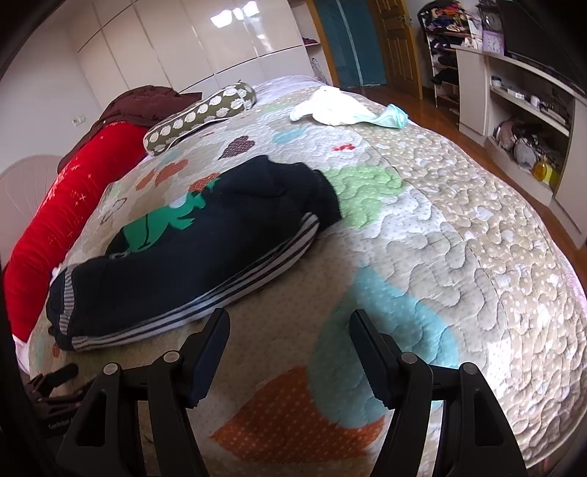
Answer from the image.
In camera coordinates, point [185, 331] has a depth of 15 centimeters.
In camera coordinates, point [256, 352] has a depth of 13 centimeters.
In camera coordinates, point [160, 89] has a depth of 85 centimeters.
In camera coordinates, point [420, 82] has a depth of 151 centimeters.
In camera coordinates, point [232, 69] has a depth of 147 centimeters.
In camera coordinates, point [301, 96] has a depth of 51 centimeters.
